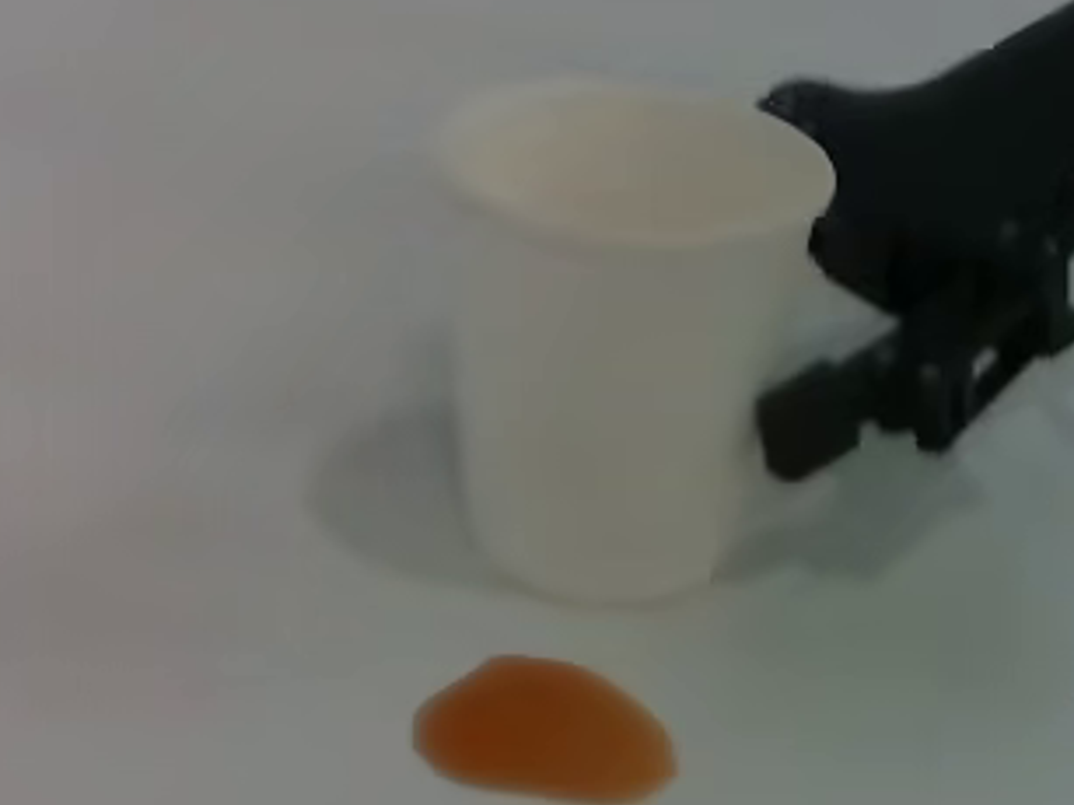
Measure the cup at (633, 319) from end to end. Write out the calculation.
Actual size ~ 9.7 cm
Endpoints: (633, 85), (633, 600)
Apparent size = 600 - 85 = 515 px
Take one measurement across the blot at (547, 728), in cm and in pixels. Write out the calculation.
Actual size ~ 4.3 cm
Endpoints: (423, 709), (668, 747)
Apparent size = sqrt((668 - 423)**2 + (747 - 709)**2) = 248 px
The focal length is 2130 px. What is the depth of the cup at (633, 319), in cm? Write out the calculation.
Distance = focal length * actual size / apparent size = 2130 * 9.7 / 515 = 40.1 cm
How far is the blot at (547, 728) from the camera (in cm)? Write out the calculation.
Distance = focal length * actual size / apparent size = 2130 * 4.3 / 248 = 36.9 cm
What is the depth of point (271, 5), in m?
0.631
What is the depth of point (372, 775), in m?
0.356
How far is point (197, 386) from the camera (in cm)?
44.9
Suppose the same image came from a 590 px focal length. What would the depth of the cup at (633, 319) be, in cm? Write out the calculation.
Distance = focal length * actual size / apparent size = 590 * 9.7 / 515 = 11.1 cm
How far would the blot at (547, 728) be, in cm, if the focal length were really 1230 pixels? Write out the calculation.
Distance = focal length * actual size / apparent size = 1230 * 4.3 / 248 = 21.3 cm
